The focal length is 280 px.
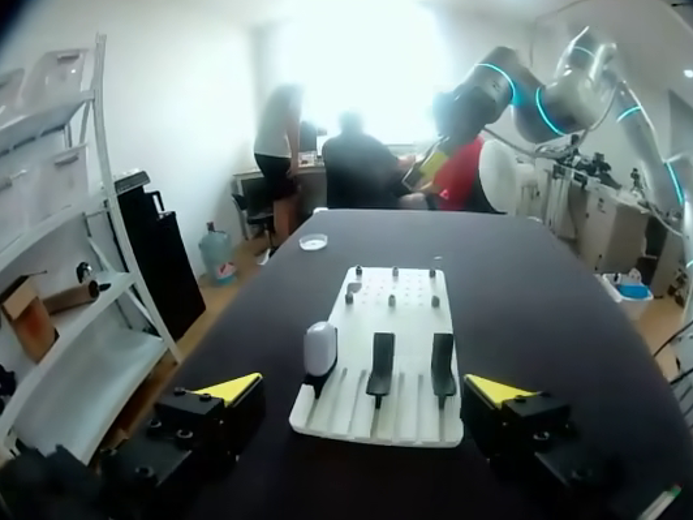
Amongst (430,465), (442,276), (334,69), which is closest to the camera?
(430,465)

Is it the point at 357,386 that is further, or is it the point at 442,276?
the point at 442,276

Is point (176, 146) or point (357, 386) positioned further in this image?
point (176, 146)

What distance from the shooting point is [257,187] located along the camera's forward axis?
87.53 inches

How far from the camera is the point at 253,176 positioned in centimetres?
228.6

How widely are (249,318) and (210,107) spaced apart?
7.852ft

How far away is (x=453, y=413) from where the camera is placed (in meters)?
0.20

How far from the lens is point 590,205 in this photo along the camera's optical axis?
1.31 metres

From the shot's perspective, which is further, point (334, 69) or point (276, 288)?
point (334, 69)

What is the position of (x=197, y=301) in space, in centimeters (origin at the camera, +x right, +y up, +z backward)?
(-99.7, -26.1, -162.1)

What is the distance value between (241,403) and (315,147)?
2620 millimetres

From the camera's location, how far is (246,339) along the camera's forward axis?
1.101ft

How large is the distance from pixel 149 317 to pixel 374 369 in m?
1.42

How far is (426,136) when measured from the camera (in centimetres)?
250.8

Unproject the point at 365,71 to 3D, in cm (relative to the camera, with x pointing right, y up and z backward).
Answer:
(16.4, 196.3, -234.6)

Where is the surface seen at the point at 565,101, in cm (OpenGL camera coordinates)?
(35.3, 27.4, -28.4)

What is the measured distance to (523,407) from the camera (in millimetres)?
56

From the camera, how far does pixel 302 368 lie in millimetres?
286

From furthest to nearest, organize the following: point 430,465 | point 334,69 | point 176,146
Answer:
point 334,69
point 176,146
point 430,465

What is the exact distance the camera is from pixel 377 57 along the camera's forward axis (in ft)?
7.38

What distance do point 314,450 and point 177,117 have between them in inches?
91.61

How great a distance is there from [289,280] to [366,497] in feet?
1.20

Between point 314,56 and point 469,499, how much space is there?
3299mm
